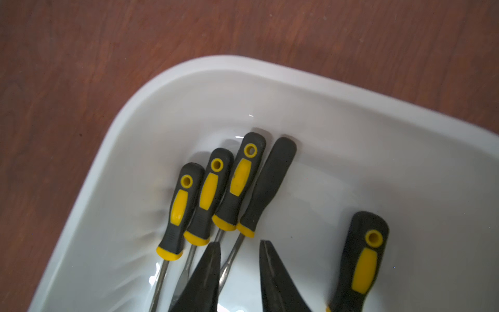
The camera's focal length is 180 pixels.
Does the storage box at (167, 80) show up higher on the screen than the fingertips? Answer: Yes.
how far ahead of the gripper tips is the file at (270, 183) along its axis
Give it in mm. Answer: Looks like 25 mm.
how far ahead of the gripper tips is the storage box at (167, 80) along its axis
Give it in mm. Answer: Looks like 11 mm.
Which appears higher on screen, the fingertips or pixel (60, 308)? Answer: In the 2D image, the fingertips appear higher than pixel (60, 308).
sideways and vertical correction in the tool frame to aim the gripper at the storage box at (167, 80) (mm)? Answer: The gripper should go 31 mm to the left and 81 mm up.
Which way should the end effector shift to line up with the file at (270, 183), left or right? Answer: Right.
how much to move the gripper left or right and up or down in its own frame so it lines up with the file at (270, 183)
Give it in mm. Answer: To center the file at (270, 183) on the tool axis, the gripper moves 15 mm to the right and 26 mm up.
